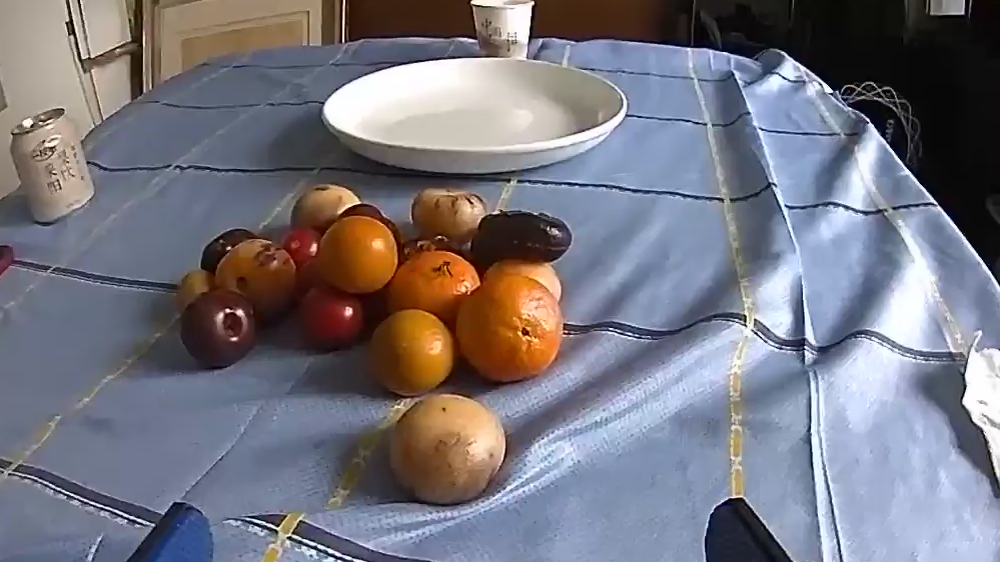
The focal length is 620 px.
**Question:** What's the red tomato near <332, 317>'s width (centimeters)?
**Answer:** 3.1 centimetres

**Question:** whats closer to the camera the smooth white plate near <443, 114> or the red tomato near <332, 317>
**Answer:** the red tomato

